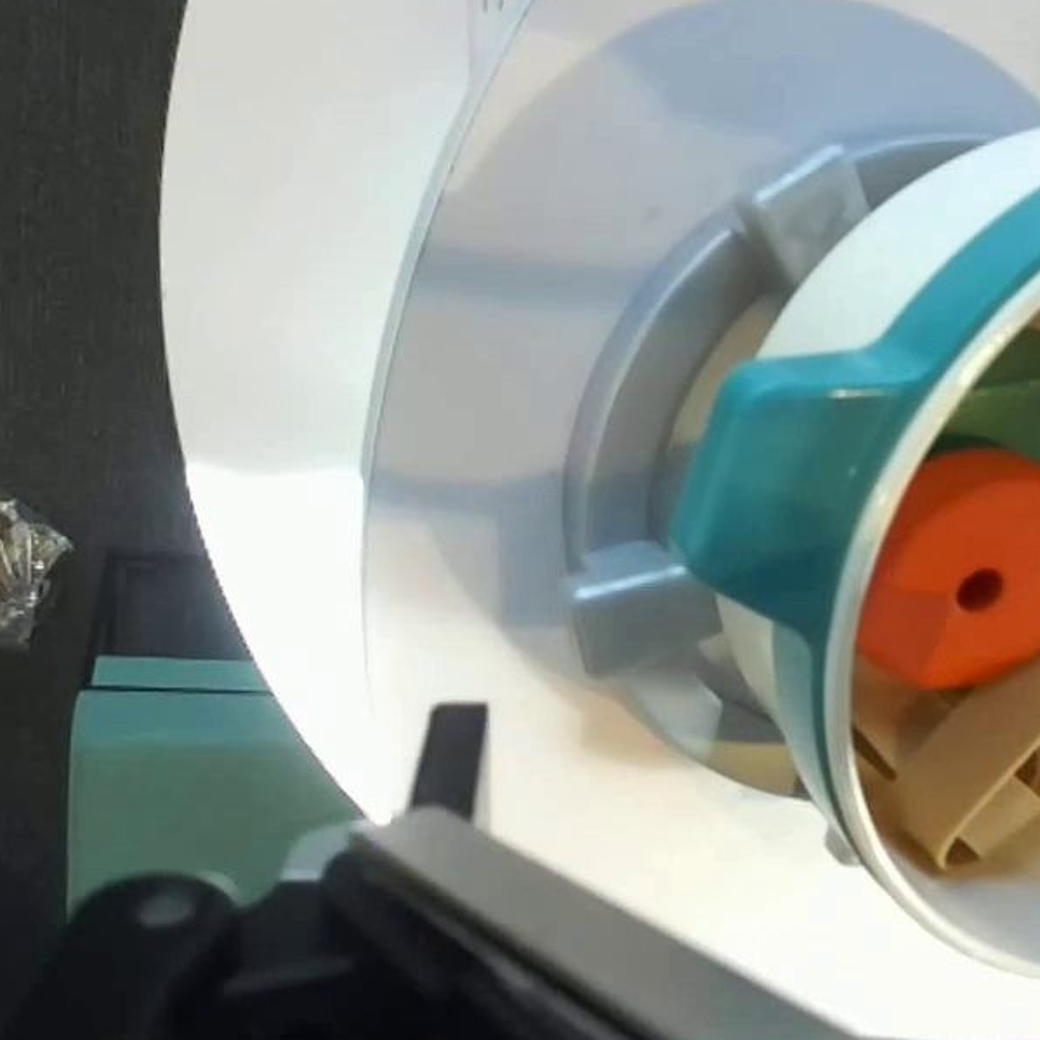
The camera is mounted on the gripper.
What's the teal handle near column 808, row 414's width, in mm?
around 20 mm

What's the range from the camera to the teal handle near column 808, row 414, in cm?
around 14.8 cm

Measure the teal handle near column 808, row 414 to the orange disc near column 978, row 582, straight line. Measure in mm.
around 50 mm

